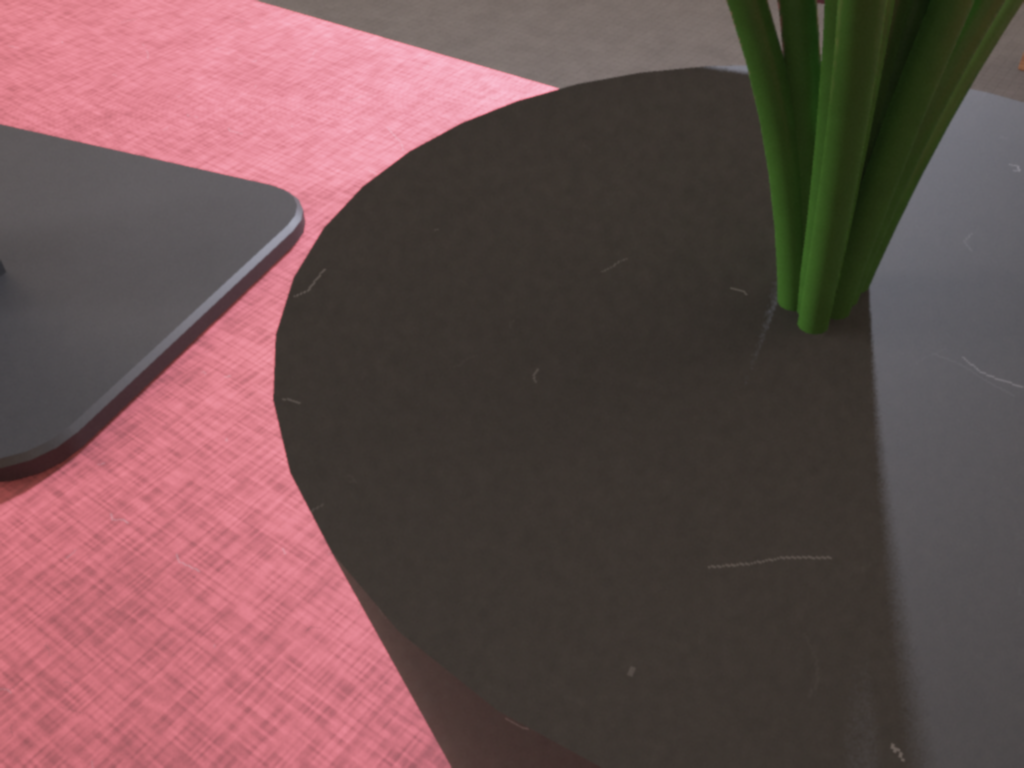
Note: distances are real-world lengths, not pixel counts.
Straight-line distance, the spot at pixel (x=301, y=357) to the spot at pixel (x=560, y=165): 5.9 centimetres.
The distance from the camera to the spot at pixel (x=800, y=457) comes out to 11.0 centimetres.
The spot at pixel (x=560, y=165) sits 16.1 centimetres from the camera.
The scene depth at the spot at pixel (x=274, y=433) is 30.6 centimetres.
In this image, the depth of the spot at pixel (x=71, y=160) is roughly 41.9 centimetres.
Measured from the camera, the spot at pixel (x=1008, y=719) is 8.6 centimetres away.
From where the picture was taken, the spot at pixel (x=301, y=357) is about 12.6 centimetres away.
The range from the camera to the spot at pixel (x=529, y=198) is 15.3 centimetres.
